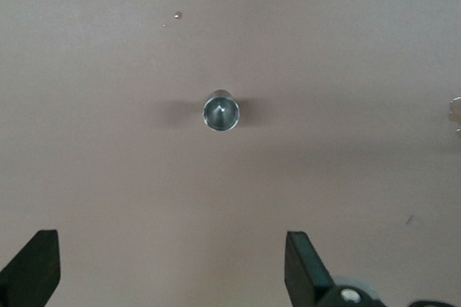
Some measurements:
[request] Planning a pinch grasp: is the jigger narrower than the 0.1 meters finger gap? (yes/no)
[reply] Yes.
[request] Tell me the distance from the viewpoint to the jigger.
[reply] Looks like 0.510 meters.
